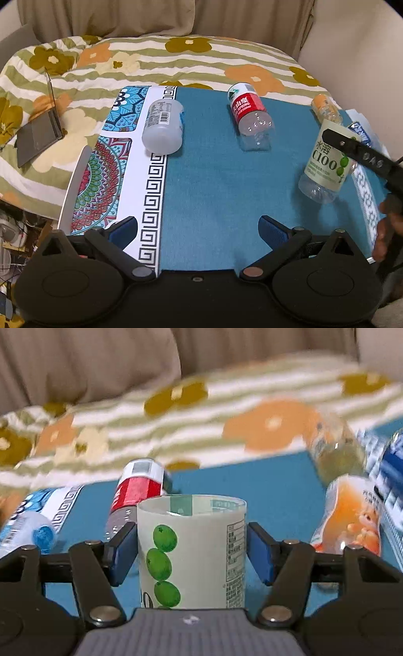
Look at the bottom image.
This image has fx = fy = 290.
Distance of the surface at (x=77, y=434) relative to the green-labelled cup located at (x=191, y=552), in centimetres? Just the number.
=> 93.6
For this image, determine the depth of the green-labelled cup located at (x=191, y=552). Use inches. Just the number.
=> 4.5
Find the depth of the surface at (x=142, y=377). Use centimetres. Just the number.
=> 112.3
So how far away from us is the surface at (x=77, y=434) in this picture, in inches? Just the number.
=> 36.4
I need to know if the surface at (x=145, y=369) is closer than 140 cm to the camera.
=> yes
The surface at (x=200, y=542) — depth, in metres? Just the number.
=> 0.114
